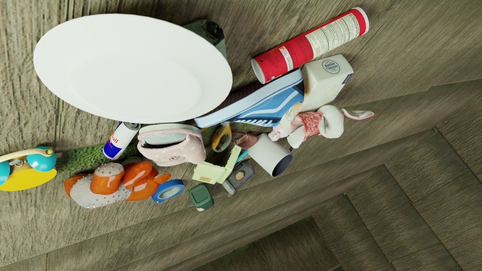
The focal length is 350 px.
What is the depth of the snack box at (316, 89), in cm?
82.0
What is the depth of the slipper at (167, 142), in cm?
67.6
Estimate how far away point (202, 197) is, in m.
1.08
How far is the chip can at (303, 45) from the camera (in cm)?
62.6
